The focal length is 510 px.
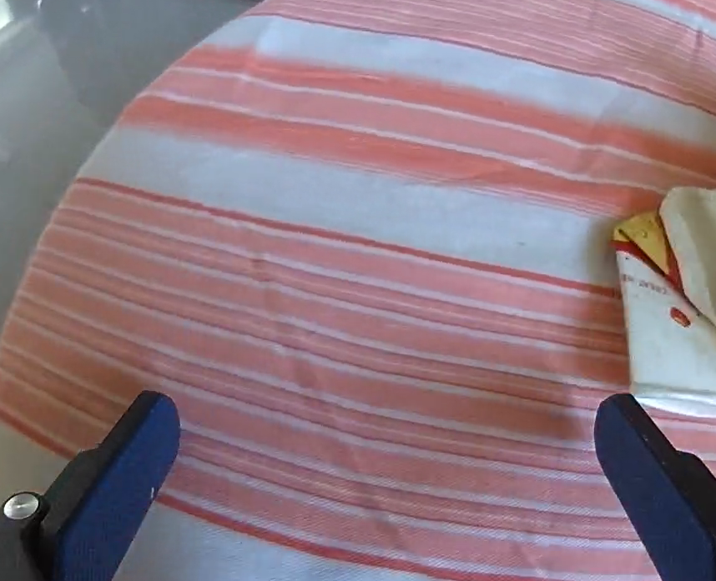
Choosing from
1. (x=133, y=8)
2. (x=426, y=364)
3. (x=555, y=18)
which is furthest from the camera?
(x=133, y=8)

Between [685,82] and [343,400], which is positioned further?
[685,82]

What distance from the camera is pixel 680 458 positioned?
2.96 inches

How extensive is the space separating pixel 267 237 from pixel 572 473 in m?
0.097

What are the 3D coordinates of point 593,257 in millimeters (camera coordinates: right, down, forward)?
(65, -8, 130)

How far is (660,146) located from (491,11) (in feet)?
0.312

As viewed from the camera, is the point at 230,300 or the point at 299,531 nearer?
the point at 299,531

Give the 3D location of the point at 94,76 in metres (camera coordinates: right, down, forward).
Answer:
(-0.537, -0.416, 0.858)

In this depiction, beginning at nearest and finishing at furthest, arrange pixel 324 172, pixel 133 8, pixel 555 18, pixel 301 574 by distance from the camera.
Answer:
1. pixel 301 574
2. pixel 324 172
3. pixel 555 18
4. pixel 133 8

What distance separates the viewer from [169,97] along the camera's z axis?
0.164m

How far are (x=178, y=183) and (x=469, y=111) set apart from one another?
0.096 meters

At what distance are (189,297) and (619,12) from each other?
0.750 ft

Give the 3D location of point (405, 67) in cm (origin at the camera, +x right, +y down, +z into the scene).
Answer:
(1.7, -8.0, 17.0)

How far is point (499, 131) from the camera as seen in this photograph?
6.04 inches

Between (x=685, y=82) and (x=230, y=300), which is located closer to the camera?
(x=230, y=300)

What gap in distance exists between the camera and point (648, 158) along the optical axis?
0.148 m

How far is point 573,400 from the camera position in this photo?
0.111 metres

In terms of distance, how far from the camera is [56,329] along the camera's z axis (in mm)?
121

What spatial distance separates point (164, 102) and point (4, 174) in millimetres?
845

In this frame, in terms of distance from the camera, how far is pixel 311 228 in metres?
0.136

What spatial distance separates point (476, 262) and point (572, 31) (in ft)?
0.436

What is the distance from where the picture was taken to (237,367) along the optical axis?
0.118 meters

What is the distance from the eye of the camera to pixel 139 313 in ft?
0.407
